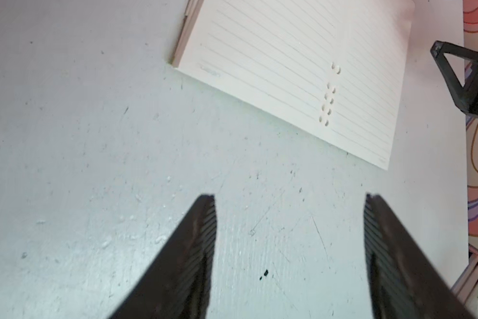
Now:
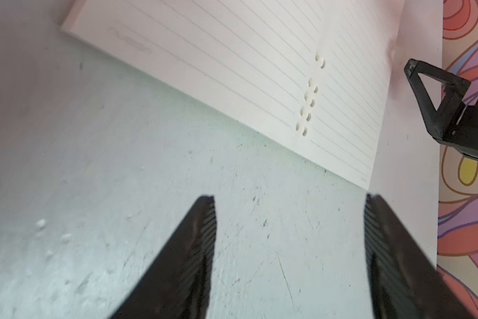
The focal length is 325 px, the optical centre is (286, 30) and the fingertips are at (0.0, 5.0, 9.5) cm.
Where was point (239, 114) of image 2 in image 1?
[276, 111]
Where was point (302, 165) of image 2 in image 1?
[327, 148]
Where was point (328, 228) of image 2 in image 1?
[352, 198]
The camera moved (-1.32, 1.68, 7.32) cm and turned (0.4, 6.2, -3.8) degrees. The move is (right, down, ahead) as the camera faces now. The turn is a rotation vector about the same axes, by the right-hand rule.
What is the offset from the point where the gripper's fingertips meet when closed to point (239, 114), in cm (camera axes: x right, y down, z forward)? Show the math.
Same point in image 1: (276, 111)
Lens distortion: small
With the camera's turn undone = (276, 111) rotated by (-0.4, -6.2, 3.8) degrees = (235, 112)
Parallax in x = 235 − 239 = -4 px, too small to triangulate
Depth ≈ 18.0 cm
Right of the camera ≈ -2.6 cm
Down from the camera ≈ 4.4 cm
From the fingertips = (right, down, depth) − fingertips = (-2.6, 4.4, 18.0) − (0.0, 5.0, 9.5) = (-2.6, -0.6, 8.5) cm
Between the fingers? no
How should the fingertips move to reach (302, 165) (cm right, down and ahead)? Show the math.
Same point in image 1: (327, 148)
Lens distortion: small
With the camera's turn undone = (327, 148) rotated by (-0.4, -6.2, 3.8) degrees = (284, 151)
Parallax in x = 284 − 302 = -18 px
Pixels from centre = 284 − 286 = -2 px
Depth = (focal length × move right − pixels from centre × move ahead) / parallax = (325 × (-1.32) − (-2) × 7.32) / (-18) = (-429 − (-14.64)) / (-18) = -414.36 / (-18) = 23.0 cm
Right of the camera ≈ 1.1 cm
Down from the camera ≈ 8.9 cm
From the fingertips = (right, down, depth) − fingertips = (1.1, 8.9, 23.0) − (0.0, 5.0, 9.5) = (1.1, 3.9, 13.5) cm
Between the fingers? no
